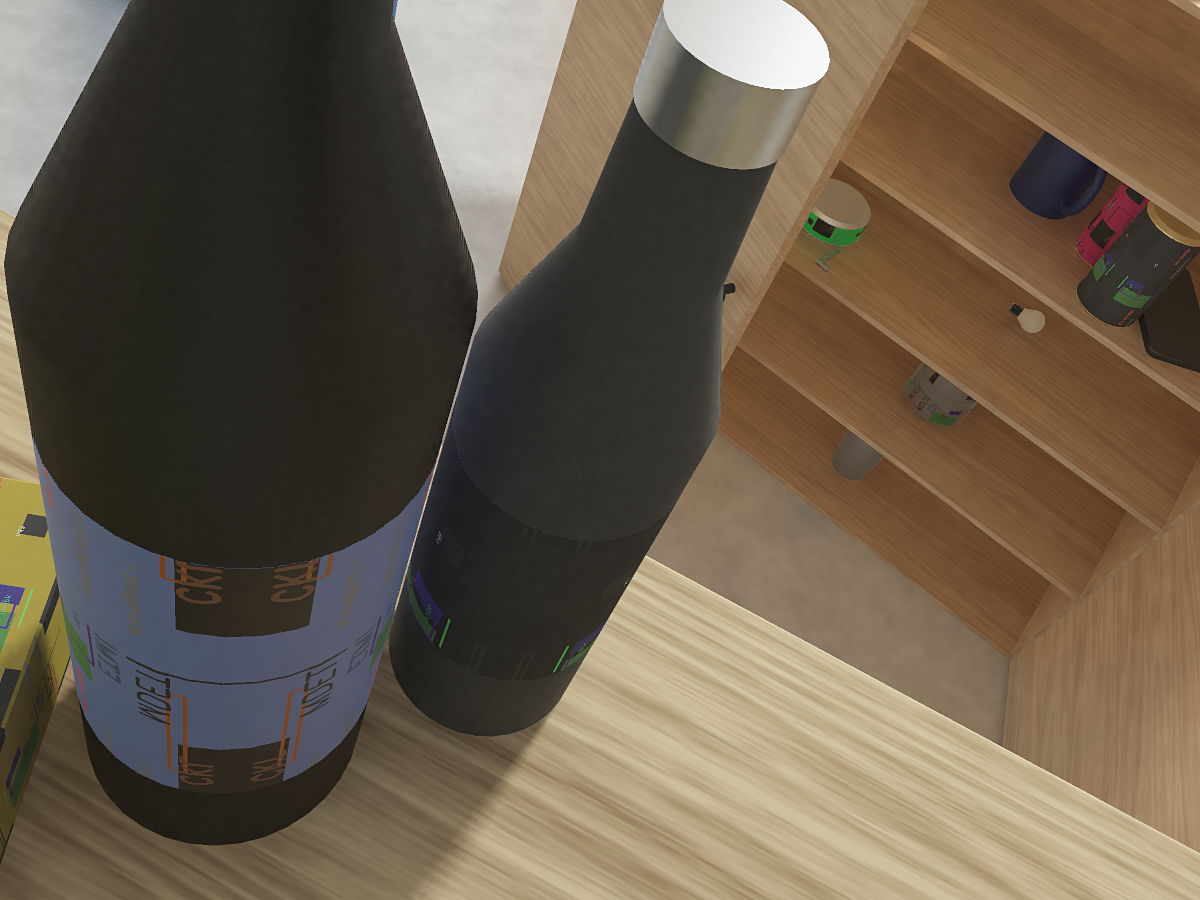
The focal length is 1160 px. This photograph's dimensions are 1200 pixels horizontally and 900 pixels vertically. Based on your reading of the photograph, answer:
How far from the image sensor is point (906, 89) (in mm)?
1323

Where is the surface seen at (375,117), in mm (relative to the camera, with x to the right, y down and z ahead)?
(-31, -46, 159)

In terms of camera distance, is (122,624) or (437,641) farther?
(437,641)

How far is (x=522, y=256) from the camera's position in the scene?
1.54 m

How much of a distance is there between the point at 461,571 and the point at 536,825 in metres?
0.10

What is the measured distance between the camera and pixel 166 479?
0.18 metres

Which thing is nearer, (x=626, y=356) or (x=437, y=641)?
(x=626, y=356)

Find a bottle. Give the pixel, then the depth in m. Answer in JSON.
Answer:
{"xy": [599, 377], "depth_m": 0.235}

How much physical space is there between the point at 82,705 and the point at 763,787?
0.671 feet

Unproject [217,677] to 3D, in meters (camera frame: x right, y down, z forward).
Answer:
(-0.077, 0.046, 0.234)

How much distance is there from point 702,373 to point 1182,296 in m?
1.14

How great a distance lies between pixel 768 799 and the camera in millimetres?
369

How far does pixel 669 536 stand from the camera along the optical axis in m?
1.43

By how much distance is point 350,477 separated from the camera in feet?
0.62

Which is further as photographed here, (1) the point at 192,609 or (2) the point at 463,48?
(2) the point at 463,48

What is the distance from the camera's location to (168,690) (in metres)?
0.24

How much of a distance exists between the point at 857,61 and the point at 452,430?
0.78m

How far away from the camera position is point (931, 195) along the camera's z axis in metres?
1.21
